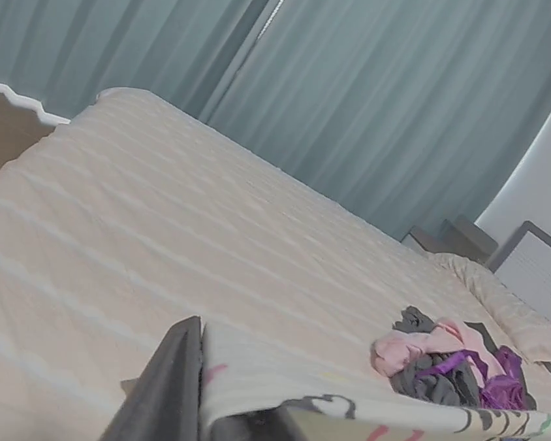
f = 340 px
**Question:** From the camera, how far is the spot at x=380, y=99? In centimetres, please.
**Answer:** Around 154 cm.

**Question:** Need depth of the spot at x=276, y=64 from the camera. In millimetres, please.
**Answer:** Around 1359 mm.

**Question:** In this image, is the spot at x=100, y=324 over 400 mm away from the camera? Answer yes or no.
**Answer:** No.

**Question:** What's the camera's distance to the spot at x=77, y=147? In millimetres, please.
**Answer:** Around 495 mm.

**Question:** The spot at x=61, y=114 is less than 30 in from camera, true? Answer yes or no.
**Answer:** No.

